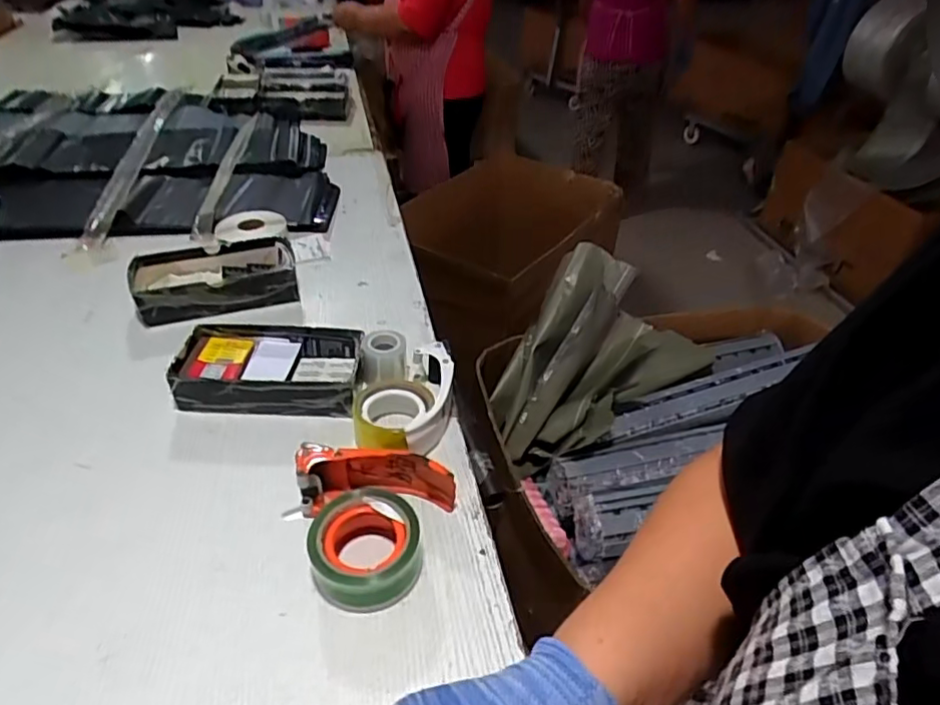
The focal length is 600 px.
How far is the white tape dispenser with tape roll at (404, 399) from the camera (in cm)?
70.0
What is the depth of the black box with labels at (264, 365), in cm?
74.2
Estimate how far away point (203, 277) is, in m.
0.861
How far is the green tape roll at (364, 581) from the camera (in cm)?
54.6
